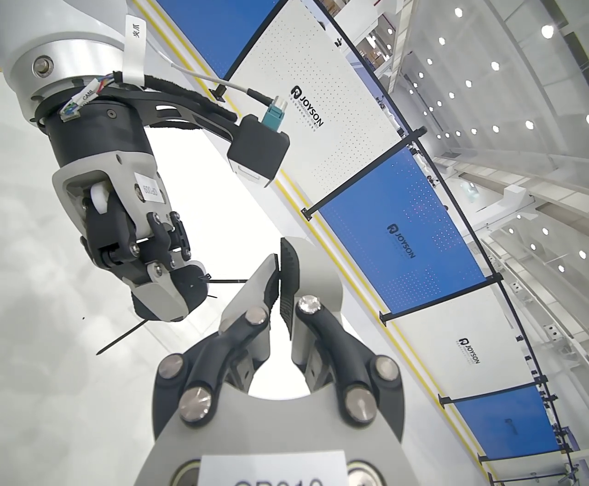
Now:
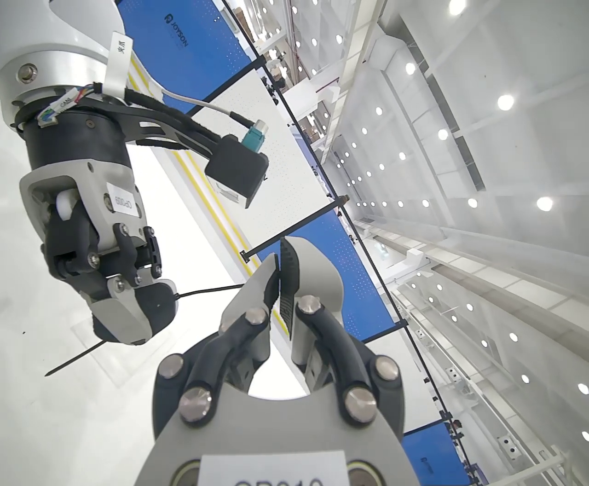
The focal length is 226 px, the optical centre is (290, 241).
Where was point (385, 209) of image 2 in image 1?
[475, 138]
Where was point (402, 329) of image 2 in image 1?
[494, 284]
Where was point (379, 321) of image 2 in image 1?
[465, 274]
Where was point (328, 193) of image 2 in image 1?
[399, 128]
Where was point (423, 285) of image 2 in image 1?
[524, 229]
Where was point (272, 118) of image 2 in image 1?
[322, 50]
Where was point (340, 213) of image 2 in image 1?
[416, 151]
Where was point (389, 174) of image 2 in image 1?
[479, 91]
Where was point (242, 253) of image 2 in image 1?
[303, 211]
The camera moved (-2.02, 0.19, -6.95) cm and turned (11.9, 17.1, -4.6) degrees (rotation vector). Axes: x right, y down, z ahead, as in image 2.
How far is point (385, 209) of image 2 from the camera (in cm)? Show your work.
In image 1: (475, 138)
Lens distortion: too large to triangulate
Estimated depth ≈ 812.2 cm
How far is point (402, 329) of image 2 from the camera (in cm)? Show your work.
In image 1: (494, 284)
Lens distortion: too large to triangulate
Estimated depth ≈ 229.9 cm
